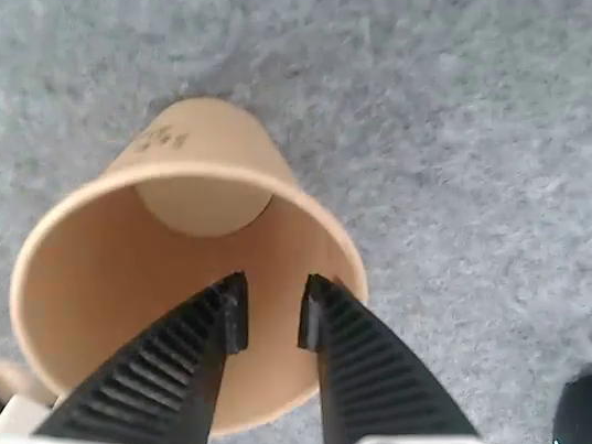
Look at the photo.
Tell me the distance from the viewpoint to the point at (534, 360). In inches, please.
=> 9 inches
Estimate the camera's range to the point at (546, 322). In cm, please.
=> 22 centimeters
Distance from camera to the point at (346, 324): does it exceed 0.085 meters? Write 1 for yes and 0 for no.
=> 1
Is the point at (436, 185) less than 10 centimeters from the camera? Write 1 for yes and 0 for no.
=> 0
